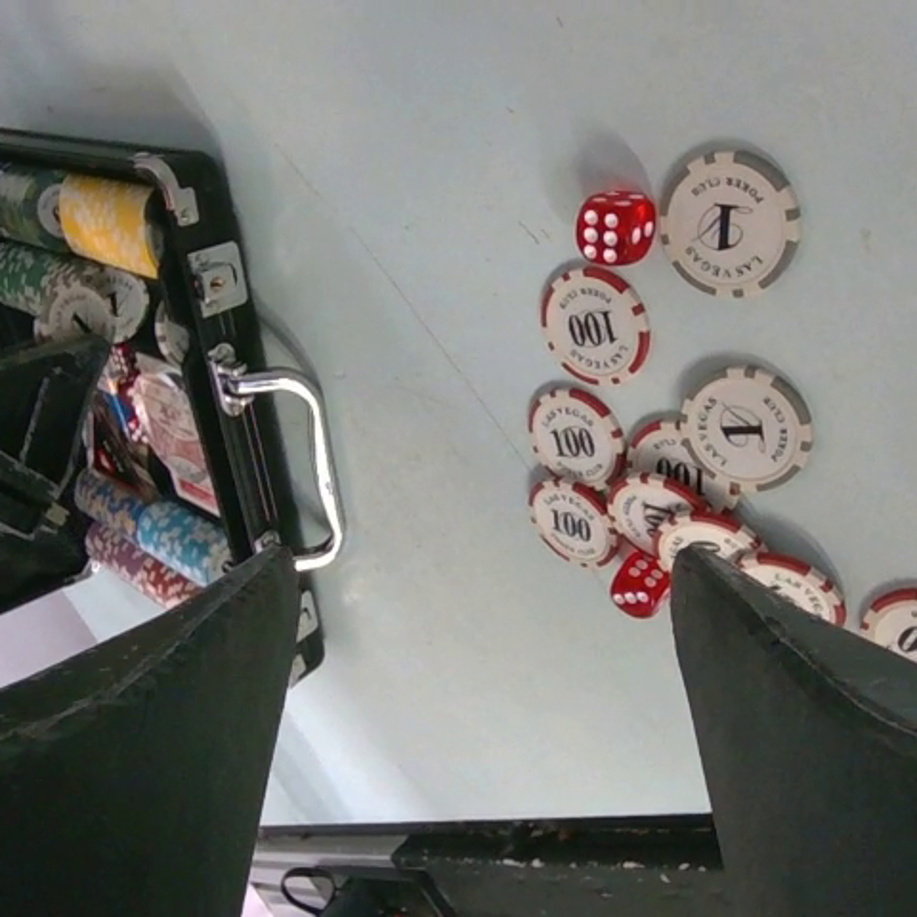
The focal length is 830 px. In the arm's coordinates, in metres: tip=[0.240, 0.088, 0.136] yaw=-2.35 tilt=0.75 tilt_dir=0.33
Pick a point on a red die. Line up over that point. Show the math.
Red die: pixel (621, 211)
Spot straight below the gripper: (776, 328)
Error right in the picture ≈ -0.043 m
Error up in the picture ≈ 0.029 m
Picture right, in the arm's axes = (cos(yaw), sin(yaw)) = (cos(-2.35), sin(-2.35)) = (-0.703, -0.711)
Picture up, in the arm's axes = (-sin(yaw), cos(yaw)) = (0.711, -0.703)
Move = error right * picture right + error up * picture up = -0.043 * (-0.703, -0.711) + 0.029 * (0.711, -0.703) = (0.051, 0.010) m
Target = tip + move = (0.240, 0.088) + (0.051, 0.010) = (0.291, 0.098) m
Length of the move = sqrt(0.051^2 + 0.010^2) = 0.052 m
Already lined up (within 0.02 m)? 0.052 >= 0.02, so no
